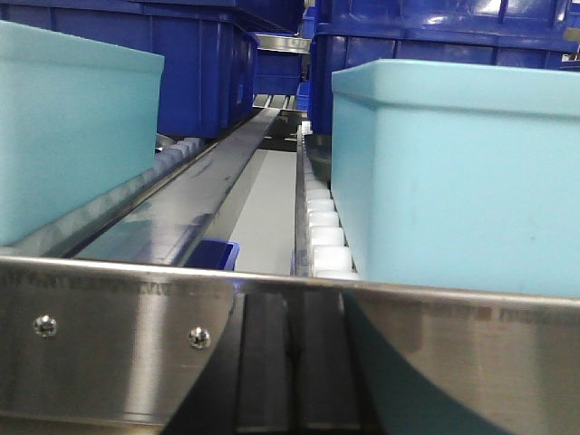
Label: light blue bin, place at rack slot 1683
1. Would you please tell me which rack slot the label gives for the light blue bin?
The label gives rack slot 1683 for the light blue bin.
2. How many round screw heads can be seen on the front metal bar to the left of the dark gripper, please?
There are two round screw heads on that part of the bar.
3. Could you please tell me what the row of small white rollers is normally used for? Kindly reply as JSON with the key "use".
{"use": "letting bins or boxes slide along easily"}
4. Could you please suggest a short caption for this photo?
Plastic bins on a metal roller rack
5. Compute the norm of the vector from the surface at (455, 16) to the steel rail at pixel (119, 336). Give it in millimeters. A rough figure will do.
About 633 millimeters
